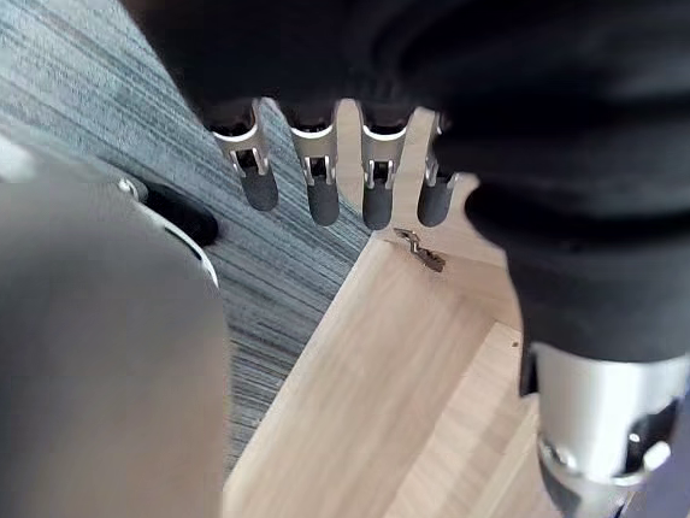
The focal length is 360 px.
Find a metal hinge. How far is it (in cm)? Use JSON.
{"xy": [434, 262], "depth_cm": 58.7}
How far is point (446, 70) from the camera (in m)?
0.05
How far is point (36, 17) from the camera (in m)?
0.43
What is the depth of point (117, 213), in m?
0.16
